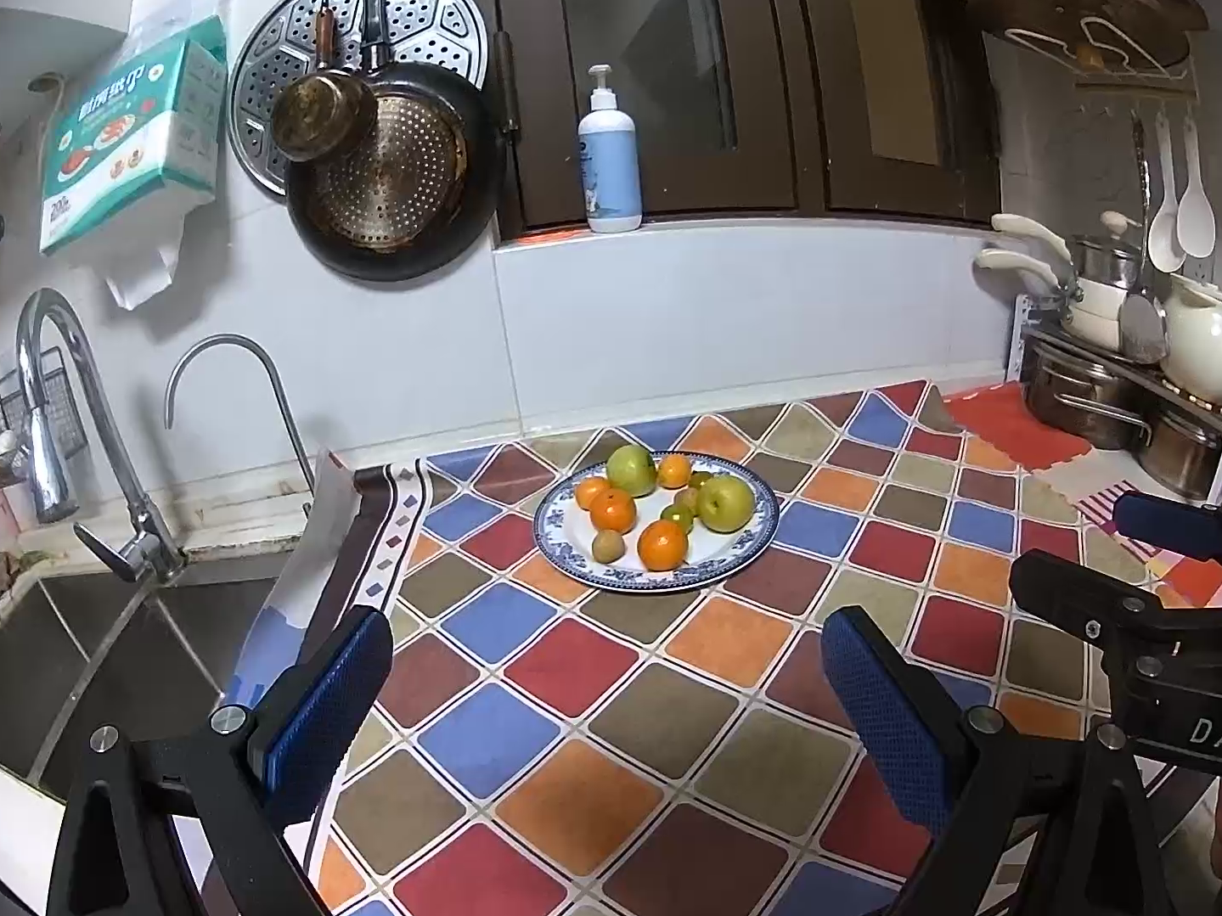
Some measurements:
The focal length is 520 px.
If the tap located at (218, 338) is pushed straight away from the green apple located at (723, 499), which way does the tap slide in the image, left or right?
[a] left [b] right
a
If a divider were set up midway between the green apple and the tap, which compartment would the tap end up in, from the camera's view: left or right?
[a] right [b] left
b
